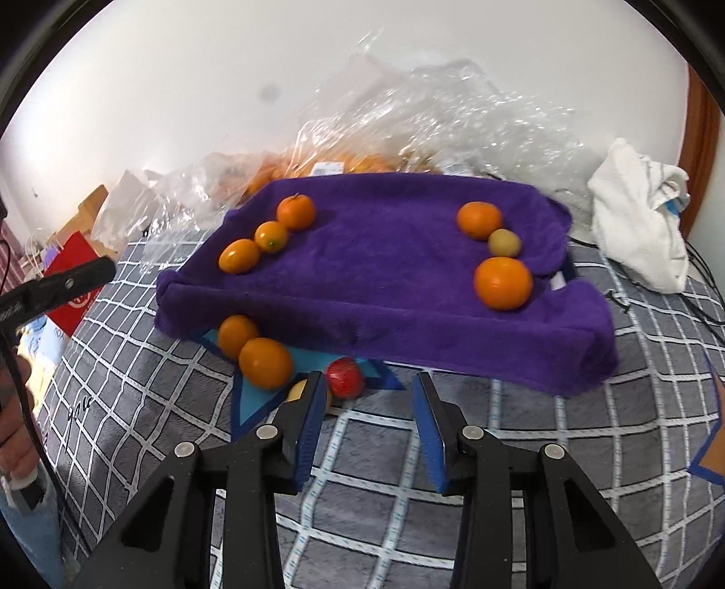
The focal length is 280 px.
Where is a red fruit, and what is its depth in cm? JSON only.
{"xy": [345, 383], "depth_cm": 15.0}
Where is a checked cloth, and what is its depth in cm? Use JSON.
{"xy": [567, 435], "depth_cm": 11.7}
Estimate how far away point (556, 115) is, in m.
0.248
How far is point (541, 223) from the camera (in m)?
0.213
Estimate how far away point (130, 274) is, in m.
0.303
